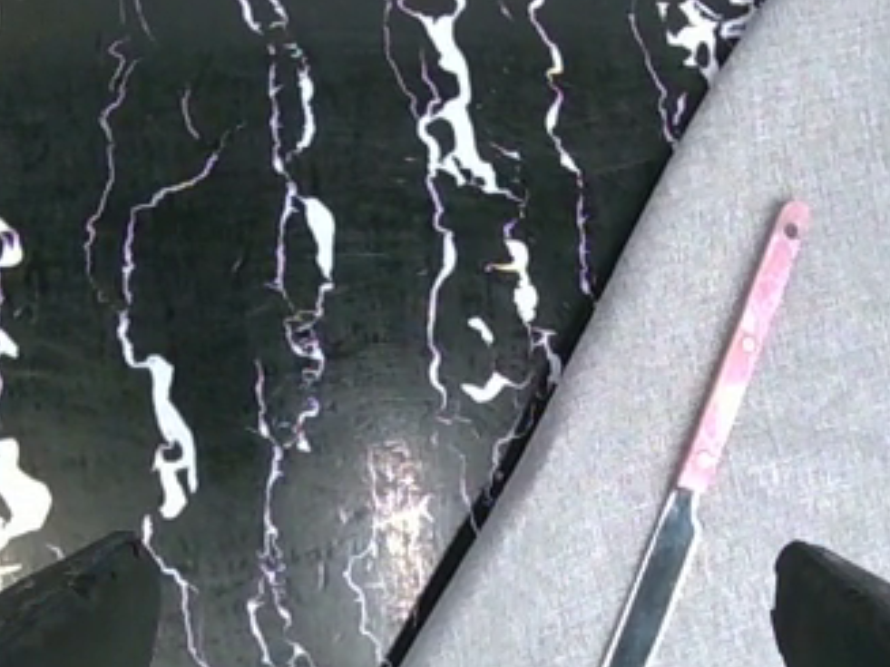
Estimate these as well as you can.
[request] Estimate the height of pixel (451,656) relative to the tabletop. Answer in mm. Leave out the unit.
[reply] 16
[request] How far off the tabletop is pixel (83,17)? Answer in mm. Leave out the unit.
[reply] 0
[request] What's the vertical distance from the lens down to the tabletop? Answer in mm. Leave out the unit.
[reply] 358
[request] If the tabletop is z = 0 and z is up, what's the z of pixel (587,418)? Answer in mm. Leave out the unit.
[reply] 16
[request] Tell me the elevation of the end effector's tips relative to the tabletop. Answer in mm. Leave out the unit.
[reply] 215
